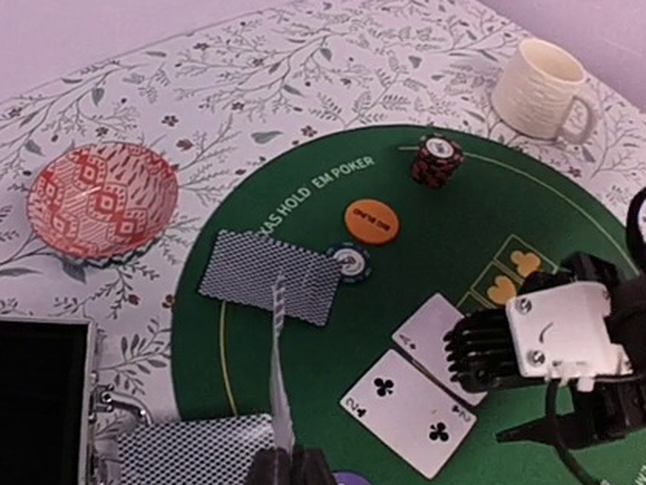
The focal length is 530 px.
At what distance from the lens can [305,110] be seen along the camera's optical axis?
0.550 meters

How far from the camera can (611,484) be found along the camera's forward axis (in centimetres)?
34.2

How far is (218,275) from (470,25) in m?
0.591

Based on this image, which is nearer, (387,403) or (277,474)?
(277,474)

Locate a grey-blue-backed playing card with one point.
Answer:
(280,410)

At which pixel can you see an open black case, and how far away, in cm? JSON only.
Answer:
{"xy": [31, 442], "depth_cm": 29.2}

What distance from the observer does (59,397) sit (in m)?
0.306

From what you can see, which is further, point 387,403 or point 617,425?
point 387,403

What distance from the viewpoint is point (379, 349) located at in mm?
388

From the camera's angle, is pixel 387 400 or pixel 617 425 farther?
pixel 387 400

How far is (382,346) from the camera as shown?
1.283 ft

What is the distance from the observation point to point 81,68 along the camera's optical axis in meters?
0.538

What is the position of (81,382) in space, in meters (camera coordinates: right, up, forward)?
(-0.150, -0.090, 0.300)

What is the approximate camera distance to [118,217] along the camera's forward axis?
0.413 meters

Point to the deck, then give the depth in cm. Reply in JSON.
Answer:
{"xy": [186, 473], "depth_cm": 29.0}

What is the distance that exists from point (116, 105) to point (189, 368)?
0.305 metres

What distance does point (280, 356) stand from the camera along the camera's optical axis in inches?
14.68

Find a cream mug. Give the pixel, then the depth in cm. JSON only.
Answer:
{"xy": [546, 88], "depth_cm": 53.7}

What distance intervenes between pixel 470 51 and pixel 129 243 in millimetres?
540

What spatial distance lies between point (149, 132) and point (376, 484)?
37.9 centimetres

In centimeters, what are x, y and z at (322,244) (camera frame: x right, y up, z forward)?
(-0.1, -0.2, 43.8)

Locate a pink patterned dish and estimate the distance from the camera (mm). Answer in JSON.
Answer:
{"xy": [104, 198], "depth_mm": 414}
